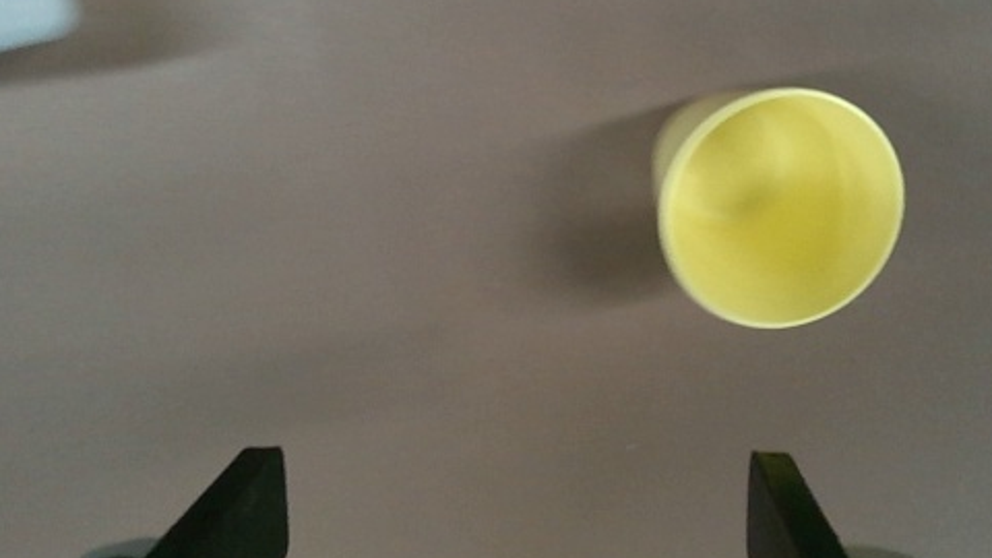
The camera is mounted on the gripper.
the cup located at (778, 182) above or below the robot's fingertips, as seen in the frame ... Above
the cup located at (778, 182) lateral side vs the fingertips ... Right
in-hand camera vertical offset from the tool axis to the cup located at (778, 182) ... Up by 0.054 metres
